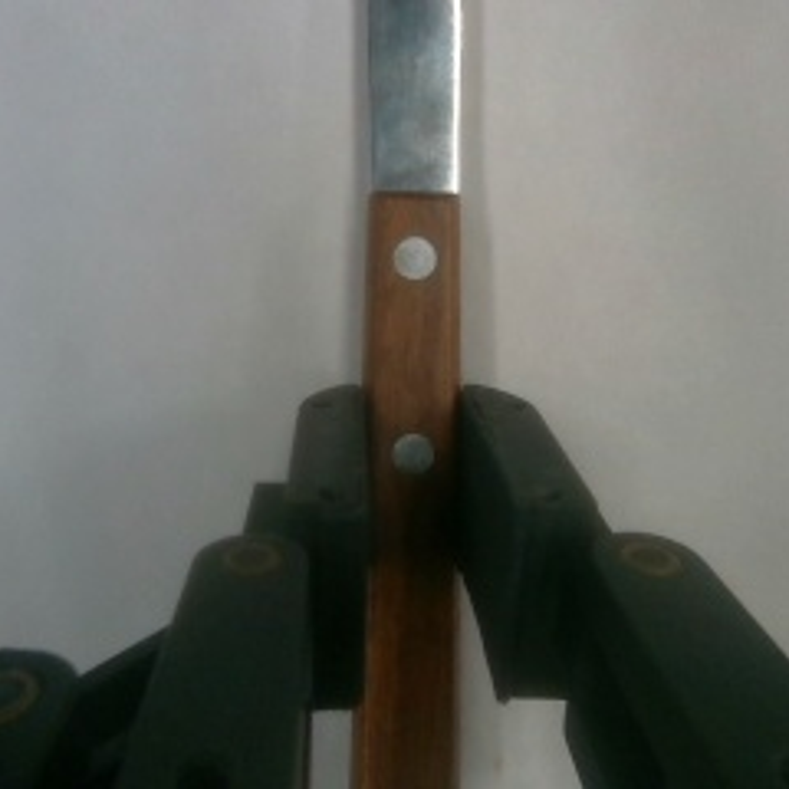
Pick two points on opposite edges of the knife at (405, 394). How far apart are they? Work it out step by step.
Real size ≈ 1.1 cm
Opposite edges: (366, 394), (455, 394)
Size in the image = 455 − 366 = 89 px
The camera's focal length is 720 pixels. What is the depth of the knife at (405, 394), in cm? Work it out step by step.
Distance = focal length × real size / size in the image = 720 × 1.1 / 89 = 8.9 cm
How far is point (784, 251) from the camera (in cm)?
11.1
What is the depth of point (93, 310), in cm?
11.6
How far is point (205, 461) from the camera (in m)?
0.118
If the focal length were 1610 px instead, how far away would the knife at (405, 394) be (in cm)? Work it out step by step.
Distance = focal length × real size / size in the image = 1610 × 1.1 / 89 = 19.9 cm
